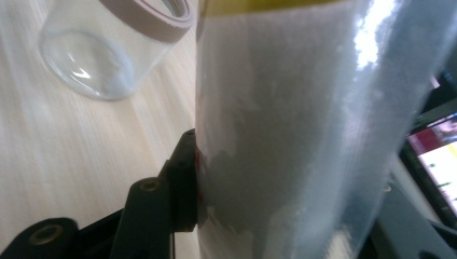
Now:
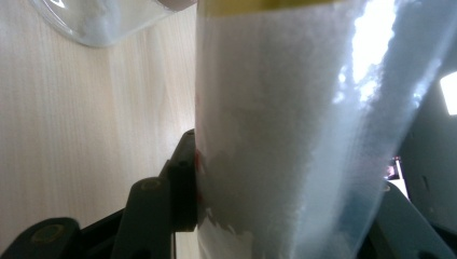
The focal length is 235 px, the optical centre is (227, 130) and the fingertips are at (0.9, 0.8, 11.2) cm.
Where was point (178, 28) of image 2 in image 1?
[185, 59]
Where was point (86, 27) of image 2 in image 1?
[107, 85]
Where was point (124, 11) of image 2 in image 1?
[134, 60]
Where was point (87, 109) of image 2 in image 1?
[126, 154]
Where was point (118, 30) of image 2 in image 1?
[133, 78]
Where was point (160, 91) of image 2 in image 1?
[184, 119]
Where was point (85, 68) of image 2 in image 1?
[116, 119]
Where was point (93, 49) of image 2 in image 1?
[117, 101]
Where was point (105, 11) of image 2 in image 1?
[119, 67]
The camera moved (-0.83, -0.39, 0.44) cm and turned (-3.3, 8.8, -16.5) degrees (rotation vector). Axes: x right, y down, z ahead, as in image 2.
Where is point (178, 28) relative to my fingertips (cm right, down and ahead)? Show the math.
In image 1: (185, 59)
Lens distortion: small
Without the rotation = (185, 59) rotated by (3.3, -8.8, 16.5) degrees = (171, 27)
Parallax in x = 171 - 178 = -7 px, too small to triangulate
Depth: about 29.9 cm
Right of the camera = (x - centre x) * depth / focal length = (178 - 227) * 29.9 / 235 = -6.2 cm
Down from the camera = (y - centre y) * depth / focal length = (28 - 130) * 29.9 / 235 = -13.0 cm
From the fingertips = (right, down, depth) - fingertips = (-6.2, -13.0, 29.9) - (0.9, 0.8, 11.2) = (-7.1, -13.8, 18.7) cm
Would the fingertips close on that exact spot? no
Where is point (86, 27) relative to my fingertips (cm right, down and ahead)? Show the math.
In image 1: (107, 85)
Lens distortion: small
Without the rotation = (107, 85) rotated by (3.3, -8.8, 16.5) degrees = (78, 24)
Parallax in x = 78 - 86 = -8 px, too small to triangulate
Depth: about 15.7 cm
Right of the camera = (x - centre x) * depth / focal length = (86 - 227) * 15.7 / 235 = -9.4 cm
Down from the camera = (y - centre y) * depth / focal length = (27 - 130) * 15.7 / 235 = -6.9 cm
From the fingertips = (right, down, depth) - fingertips = (-9.4, -6.9, 15.7) - (0.9, 0.8, 11.2) = (-10.3, -7.7, 4.5) cm
Would the fingertips close on that exact spot? no
